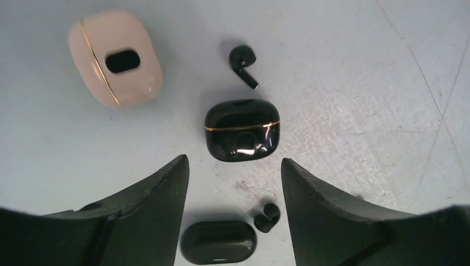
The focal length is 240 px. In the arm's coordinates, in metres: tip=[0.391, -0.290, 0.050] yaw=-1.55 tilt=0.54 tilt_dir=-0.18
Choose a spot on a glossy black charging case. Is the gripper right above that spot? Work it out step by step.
Glossy black charging case: pixel (242, 124)
Going straight down, the gripper lands at: (230, 153)
Offset right in the picture ~ 0.008 m
Offset up in the picture ~ 0.019 m
Picture right, in the arm's axes = (cos(yaw), sin(yaw)) = (cos(-1.55), sin(-1.55)) = (0.021, -1.000)
Picture up, in the arm's axes = (-sin(yaw), cos(yaw)) = (1.000, 0.021)
Move = offset right * picture right + offset up * picture up = 0.008 * (0.021, -1.000) + 0.019 * (1.000, 0.021) = (0.019, -0.008) m
Target = tip + move = (0.391, -0.290) + (0.019, -0.008) = (0.410, -0.298) m
Distance to move = sqrt(0.019**2 + (-0.008)**2) = 0.021 m
Lined up (within 0.02 m)? 0.021 >= 0.02, so no
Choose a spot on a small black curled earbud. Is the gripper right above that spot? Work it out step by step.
Small black curled earbud: pixel (242, 57)
Going straight down, the gripper lands at: (230, 153)
Offset right in the picture ~ 0.010 m
Offset up in the picture ~ 0.060 m
Picture right, in the arm's axes = (cos(yaw), sin(yaw)) = (cos(-1.55), sin(-1.55)) = (0.021, -1.000)
Picture up, in the arm's axes = (-sin(yaw), cos(yaw)) = (1.000, 0.021)
Move = offset right * picture right + offset up * picture up = 0.010 * (0.021, -1.000) + 0.060 * (1.000, 0.021) = (0.060, -0.009) m
Target = tip + move = (0.391, -0.290) + (0.060, -0.009) = (0.451, -0.299) m
Distance to move = sqrt(0.060**2 + (-0.009)**2) = 0.061 m
Lined up (within 0.02 m)? 0.061 >= 0.02, so no
